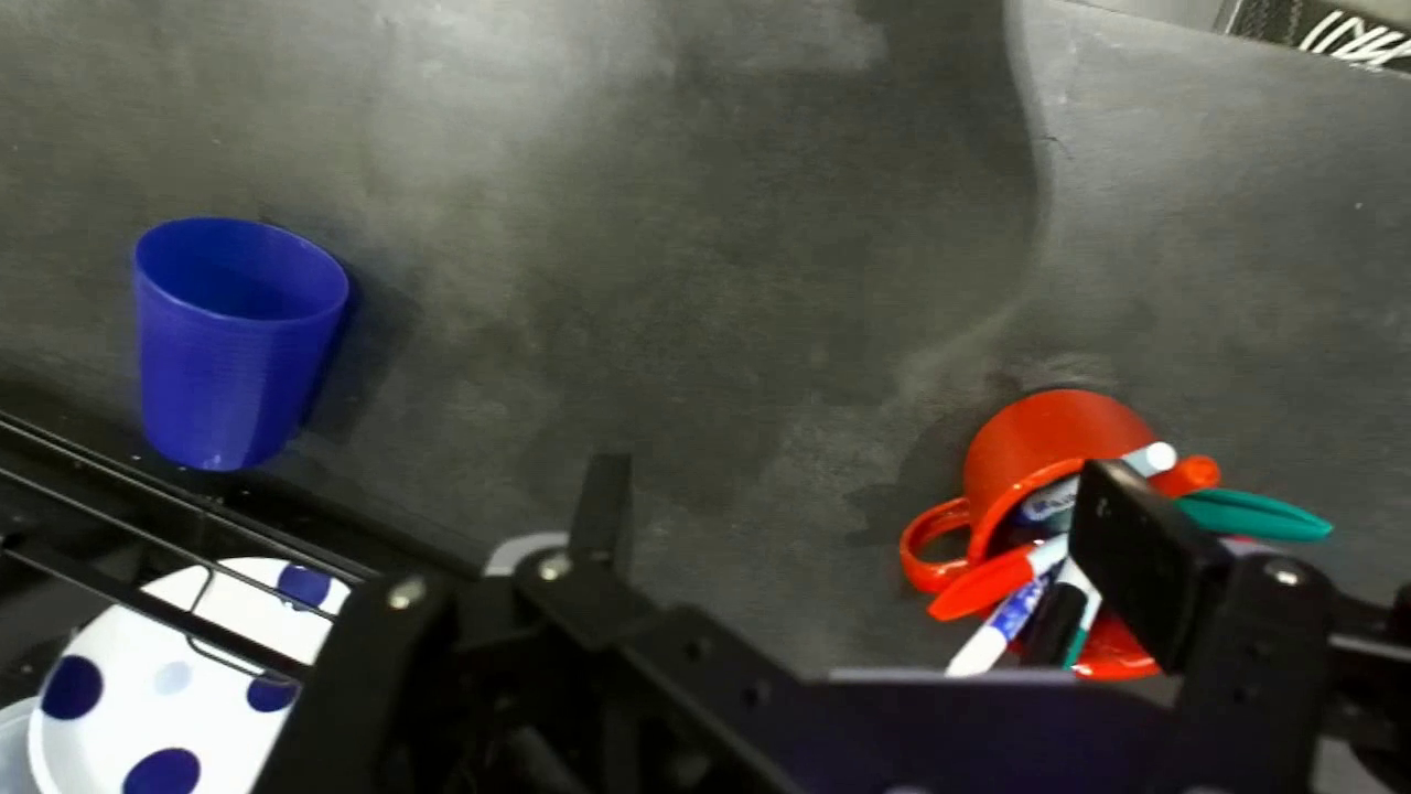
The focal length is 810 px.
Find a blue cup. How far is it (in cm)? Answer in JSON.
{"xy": [243, 288], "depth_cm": 39.1}
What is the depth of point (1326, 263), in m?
0.305
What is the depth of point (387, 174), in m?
0.371
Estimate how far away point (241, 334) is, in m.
0.341
